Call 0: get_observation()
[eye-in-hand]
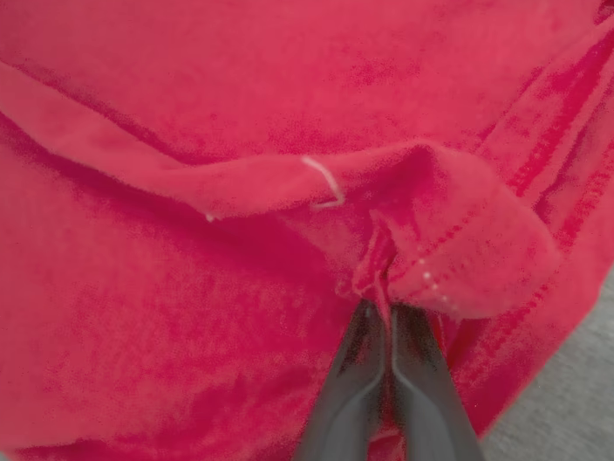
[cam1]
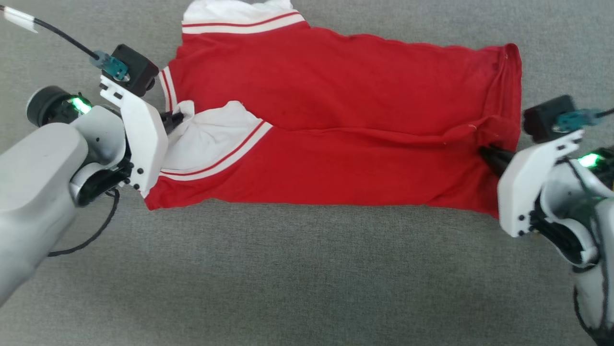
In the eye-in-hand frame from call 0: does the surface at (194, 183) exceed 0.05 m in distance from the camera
Yes
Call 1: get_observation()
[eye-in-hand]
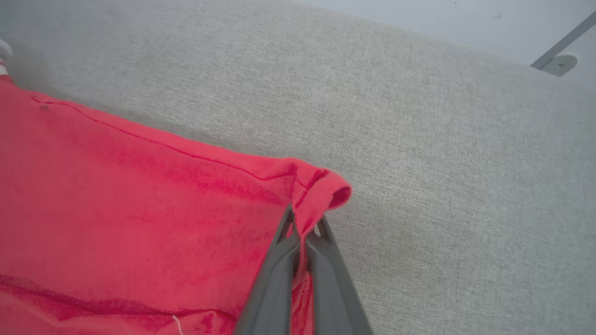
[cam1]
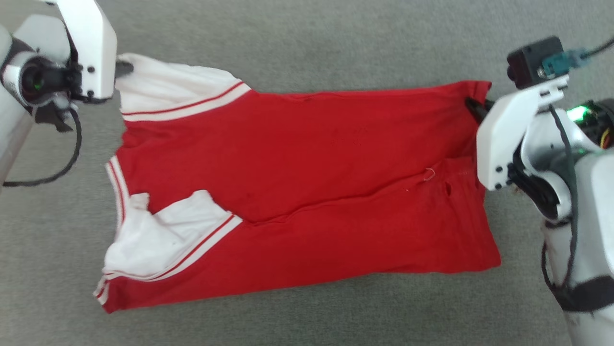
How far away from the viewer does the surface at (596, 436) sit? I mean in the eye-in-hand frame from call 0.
0.094 m
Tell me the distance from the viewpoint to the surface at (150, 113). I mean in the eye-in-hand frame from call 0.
0.137 m
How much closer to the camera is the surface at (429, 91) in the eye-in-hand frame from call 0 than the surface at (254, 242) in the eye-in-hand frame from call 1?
0.028 m
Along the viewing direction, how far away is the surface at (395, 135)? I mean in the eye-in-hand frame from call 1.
0.188 m
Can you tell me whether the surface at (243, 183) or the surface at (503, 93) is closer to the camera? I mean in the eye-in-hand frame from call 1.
The surface at (243, 183)
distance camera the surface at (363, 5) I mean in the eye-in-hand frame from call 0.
0.128 m
